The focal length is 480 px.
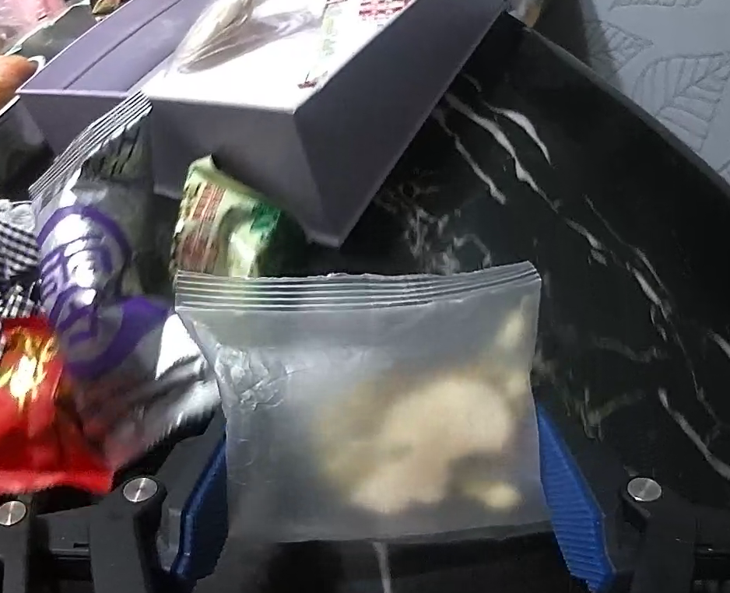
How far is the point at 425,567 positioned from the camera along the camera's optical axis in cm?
10.9

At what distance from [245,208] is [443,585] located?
125 millimetres

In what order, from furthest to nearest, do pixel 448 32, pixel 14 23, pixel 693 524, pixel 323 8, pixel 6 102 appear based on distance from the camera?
pixel 14 23, pixel 323 8, pixel 6 102, pixel 448 32, pixel 693 524

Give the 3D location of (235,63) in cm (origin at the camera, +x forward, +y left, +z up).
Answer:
(26.1, 8.1, 14.1)

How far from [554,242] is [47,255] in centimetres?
16.4

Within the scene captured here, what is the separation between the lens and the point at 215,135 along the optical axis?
149 millimetres

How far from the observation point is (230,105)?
133 millimetres

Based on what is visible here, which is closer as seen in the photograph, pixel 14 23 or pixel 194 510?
pixel 194 510

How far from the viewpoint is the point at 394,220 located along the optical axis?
0.567 ft

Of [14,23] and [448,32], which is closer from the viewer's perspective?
[448,32]

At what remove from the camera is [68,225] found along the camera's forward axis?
0.124 meters

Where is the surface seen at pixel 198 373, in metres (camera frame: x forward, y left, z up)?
(0.123, 0.045, -0.021)

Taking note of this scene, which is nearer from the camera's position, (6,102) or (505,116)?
(505,116)

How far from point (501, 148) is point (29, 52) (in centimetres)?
40.8

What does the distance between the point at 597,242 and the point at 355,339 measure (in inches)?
3.76

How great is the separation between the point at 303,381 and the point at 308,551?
0.165 feet

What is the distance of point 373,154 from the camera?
16.9 centimetres

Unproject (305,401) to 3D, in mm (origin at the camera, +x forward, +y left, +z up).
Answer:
(106, 14, -24)

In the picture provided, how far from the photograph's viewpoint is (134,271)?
131mm

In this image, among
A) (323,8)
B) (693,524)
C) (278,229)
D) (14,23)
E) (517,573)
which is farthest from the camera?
(14,23)

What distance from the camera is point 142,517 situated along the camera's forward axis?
0.233ft

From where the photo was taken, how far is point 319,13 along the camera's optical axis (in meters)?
0.283

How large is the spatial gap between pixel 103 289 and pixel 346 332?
6.8 centimetres
